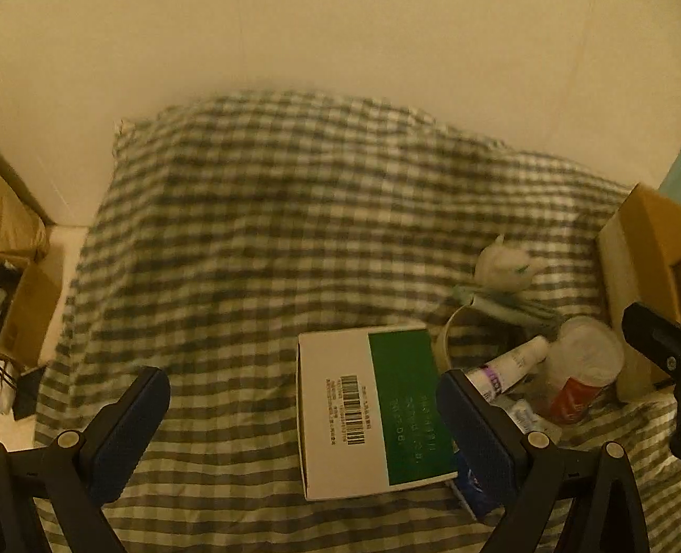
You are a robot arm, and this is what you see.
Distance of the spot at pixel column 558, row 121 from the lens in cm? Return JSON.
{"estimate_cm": 35.2}
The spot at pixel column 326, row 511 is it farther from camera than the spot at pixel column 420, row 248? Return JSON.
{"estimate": false}
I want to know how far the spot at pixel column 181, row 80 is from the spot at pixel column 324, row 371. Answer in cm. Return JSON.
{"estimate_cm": 37.5}
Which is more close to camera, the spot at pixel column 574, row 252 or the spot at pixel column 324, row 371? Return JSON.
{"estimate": "spot at pixel column 324, row 371"}
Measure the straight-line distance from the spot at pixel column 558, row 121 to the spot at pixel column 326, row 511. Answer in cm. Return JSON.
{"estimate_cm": 53.5}
